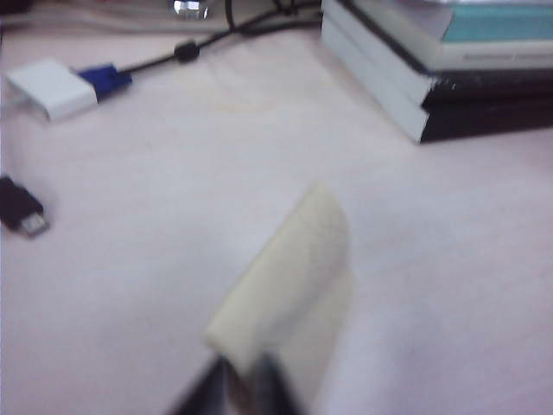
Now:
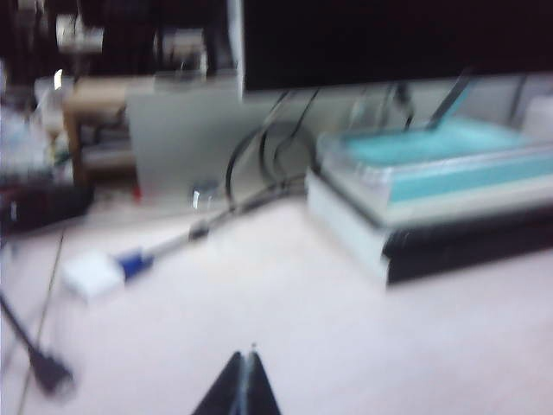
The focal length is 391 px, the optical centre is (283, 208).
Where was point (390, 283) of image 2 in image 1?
[424, 142]
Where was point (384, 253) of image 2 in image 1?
[422, 106]
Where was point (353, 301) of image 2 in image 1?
[379, 157]
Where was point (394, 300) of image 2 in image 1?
[424, 160]
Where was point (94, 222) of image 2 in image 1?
[44, 27]
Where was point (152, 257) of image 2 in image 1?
[130, 76]
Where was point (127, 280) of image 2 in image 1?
[98, 100]
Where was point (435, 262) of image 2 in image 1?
[475, 122]
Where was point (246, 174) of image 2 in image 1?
out of view
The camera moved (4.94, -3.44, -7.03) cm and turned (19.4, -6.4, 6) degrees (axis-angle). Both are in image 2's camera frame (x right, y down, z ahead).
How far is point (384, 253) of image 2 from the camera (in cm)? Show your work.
In image 1: (422, 106)
Lens distortion: small
Corrected for the turn = (422, 106) rotated by (-19.4, 6.4, -6) degrees = (463, 223)
Parallax in x = 463 - 384 = 79 px
Pixels from centre = 463 - 283 = 180 px
Depth = (focal length × move right - pixels from centre × move ahead) / parallax = (391 × 4.94 - 180 × (-7.03)) / 79 = (1931.54 - (-1265.4)) / 79 = 3196.94 / 79 = 40.5 cm
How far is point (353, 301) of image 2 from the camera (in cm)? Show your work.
In image 1: (379, 157)
Lens distortion: small
Corrected for the turn = (379, 157) rotated by (-19.4, 6.4, -6) degrees = (429, 279)
Parallax in x = 429 - 353 = 76 px
Pixels from centre = 429 - 283 = 146 px
Depth = (focal length × move right - pixels from centre × move ahead) / parallax = (391 × 4.94 - 146 × (-7.03)) / 76 = (1931.54 - (-1026.38)) / 76 = 2957.92 / 76 = 38.9 cm
